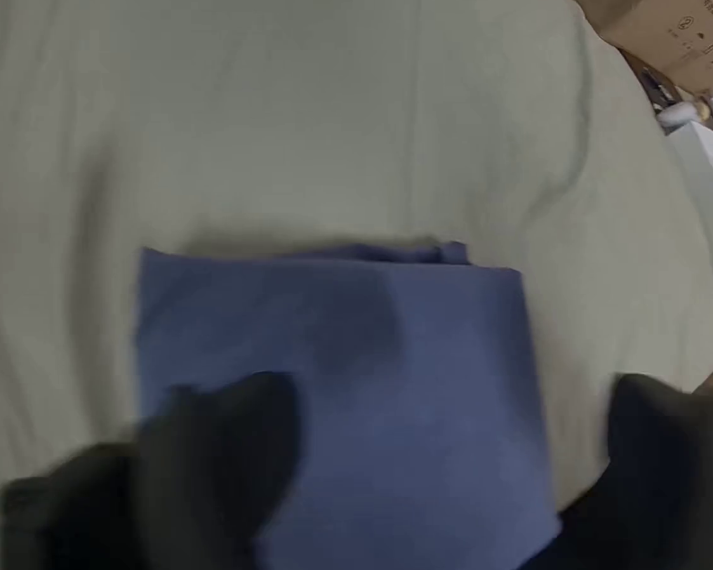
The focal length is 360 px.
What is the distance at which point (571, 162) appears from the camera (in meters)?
0.31

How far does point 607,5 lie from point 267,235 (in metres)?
0.72

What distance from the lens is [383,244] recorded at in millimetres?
234

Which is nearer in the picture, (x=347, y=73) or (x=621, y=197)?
(x=347, y=73)

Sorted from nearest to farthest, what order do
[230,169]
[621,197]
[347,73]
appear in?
[230,169]
[347,73]
[621,197]

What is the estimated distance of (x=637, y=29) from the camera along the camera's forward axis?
40.2 centimetres

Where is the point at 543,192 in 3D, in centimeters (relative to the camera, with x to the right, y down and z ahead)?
(16.6, -8.1, 28.5)

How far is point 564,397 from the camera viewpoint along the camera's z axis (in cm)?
24.4

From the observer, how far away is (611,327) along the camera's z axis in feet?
0.89

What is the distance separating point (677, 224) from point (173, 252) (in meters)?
0.57

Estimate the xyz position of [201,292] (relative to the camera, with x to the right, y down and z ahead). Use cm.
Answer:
(-7.4, 0.6, 16.7)

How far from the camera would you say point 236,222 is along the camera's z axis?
212mm

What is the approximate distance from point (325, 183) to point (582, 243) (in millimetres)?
237

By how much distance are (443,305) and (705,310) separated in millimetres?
441

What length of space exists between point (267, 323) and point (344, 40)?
9.51 inches

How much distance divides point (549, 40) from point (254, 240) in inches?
18.44

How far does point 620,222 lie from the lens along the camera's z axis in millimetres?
310

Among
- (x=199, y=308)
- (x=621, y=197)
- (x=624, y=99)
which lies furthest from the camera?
(x=624, y=99)

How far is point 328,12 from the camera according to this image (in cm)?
26.4

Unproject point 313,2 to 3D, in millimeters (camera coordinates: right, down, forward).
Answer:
(-56, -249, 262)

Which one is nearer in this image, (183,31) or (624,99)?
(183,31)

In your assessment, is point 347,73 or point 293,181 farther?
point 347,73

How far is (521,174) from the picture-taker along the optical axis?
11.10 inches
